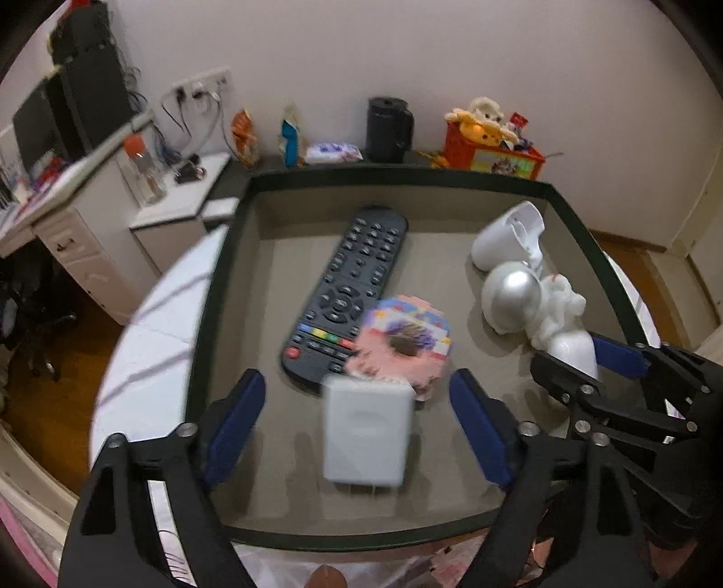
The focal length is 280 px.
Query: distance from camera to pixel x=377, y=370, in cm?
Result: 13.5
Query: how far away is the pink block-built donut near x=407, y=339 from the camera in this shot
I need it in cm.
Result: 14.5
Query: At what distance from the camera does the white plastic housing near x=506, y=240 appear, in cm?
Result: 16.6
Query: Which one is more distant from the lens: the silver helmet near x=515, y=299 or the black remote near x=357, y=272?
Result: black remote
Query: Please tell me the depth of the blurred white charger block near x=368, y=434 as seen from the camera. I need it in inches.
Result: 4.8
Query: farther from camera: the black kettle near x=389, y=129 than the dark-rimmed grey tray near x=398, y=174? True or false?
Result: true
